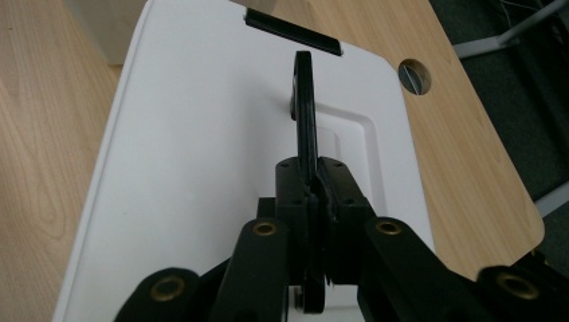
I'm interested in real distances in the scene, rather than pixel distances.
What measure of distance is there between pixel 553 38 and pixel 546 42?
62 mm

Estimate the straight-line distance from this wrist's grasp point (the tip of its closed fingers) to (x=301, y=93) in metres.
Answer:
0.04

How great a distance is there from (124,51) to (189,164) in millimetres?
166

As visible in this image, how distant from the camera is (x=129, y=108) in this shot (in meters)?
0.14

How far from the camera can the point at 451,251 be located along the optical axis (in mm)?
321

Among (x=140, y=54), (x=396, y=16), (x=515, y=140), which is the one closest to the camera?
(x=140, y=54)

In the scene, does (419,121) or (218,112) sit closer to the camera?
(218,112)

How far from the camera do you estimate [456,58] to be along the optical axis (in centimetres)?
39.4

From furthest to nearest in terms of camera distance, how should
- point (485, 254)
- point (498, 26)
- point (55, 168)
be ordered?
point (498, 26) > point (485, 254) > point (55, 168)

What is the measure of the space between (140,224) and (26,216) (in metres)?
0.18

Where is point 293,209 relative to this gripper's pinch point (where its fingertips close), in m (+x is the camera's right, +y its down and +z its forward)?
(-0.006, 0.007, -0.033)

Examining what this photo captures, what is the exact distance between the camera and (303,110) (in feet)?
0.41

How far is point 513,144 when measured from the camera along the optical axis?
1281 mm

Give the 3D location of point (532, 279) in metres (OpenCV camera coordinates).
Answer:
(0.048, 0.023, 0.056)

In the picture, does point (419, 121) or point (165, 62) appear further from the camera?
point (419, 121)

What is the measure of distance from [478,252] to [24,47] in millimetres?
493

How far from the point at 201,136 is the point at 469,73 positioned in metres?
1.48

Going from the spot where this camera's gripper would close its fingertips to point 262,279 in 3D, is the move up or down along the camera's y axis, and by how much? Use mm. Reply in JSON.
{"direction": "down", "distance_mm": 17}

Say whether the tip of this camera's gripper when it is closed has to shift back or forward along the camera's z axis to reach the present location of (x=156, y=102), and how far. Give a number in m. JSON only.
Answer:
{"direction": "forward", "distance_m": 0.037}

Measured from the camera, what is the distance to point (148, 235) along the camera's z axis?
11.2 centimetres

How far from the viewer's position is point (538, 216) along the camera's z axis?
14.70 inches

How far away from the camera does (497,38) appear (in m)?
1.36

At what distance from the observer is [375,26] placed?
36.4cm

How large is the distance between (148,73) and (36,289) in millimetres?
186

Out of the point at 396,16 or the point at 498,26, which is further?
the point at 498,26

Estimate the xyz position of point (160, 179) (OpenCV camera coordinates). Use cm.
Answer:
(-5.5, 0.8, 12.8)

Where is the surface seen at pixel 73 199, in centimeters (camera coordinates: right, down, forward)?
(-16.8, 3.1, 23.0)
